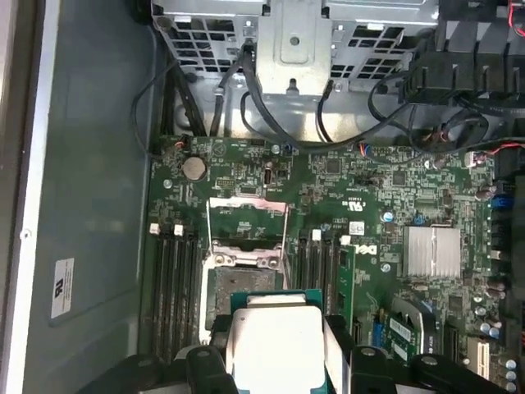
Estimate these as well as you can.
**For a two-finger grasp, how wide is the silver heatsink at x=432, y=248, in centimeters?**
4.6 centimeters

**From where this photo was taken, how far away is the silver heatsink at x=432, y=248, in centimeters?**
27.1 centimeters

